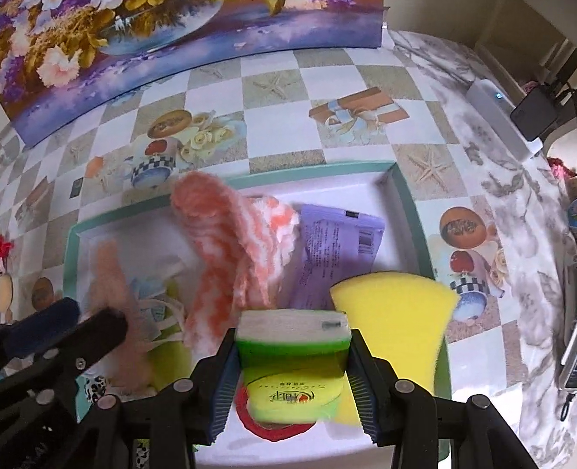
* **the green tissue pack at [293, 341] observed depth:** 3.7 inches
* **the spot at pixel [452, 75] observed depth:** 10.5 inches
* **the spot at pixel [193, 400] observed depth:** 2.6 inches
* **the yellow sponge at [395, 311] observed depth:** 5.1 inches
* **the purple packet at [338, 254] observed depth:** 6.8 inches
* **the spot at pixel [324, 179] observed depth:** 7.9 inches
